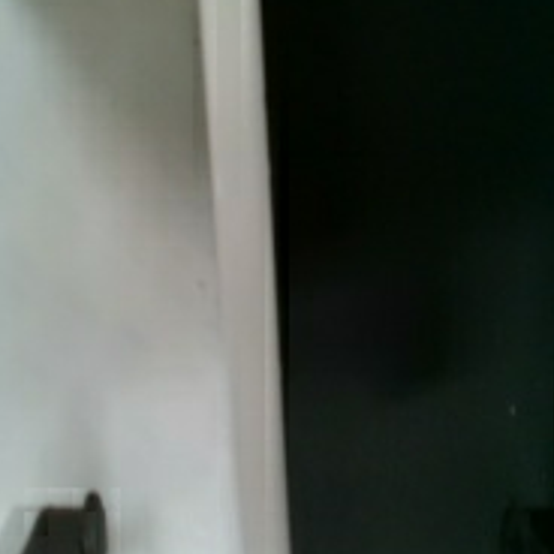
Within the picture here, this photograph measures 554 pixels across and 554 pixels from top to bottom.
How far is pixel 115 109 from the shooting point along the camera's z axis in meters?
0.08

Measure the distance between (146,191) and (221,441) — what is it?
32 mm

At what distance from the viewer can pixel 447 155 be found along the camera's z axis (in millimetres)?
98

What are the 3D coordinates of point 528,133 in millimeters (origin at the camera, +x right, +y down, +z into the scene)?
(53, -17, 101)

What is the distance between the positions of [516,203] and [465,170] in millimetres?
13

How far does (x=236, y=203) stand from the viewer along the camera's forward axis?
0.204 feet

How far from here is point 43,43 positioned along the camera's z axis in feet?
0.26

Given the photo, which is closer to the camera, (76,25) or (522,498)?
(76,25)

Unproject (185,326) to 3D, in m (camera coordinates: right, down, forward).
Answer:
(-0.018, 0.005, 0.092)

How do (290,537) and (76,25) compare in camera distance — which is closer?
(76,25)

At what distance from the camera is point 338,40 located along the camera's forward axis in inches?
3.56

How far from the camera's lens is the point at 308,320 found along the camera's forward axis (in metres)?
0.10

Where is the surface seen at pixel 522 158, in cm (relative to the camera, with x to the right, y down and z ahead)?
(5.2, -1.4, 10.2)

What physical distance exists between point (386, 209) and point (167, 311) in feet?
0.15

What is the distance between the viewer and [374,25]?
3.59 inches

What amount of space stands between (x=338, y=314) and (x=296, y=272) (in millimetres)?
11

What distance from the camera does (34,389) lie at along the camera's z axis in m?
0.09

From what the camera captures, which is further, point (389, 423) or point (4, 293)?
point (389, 423)

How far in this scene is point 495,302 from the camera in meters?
0.11

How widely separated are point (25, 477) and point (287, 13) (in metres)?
0.07
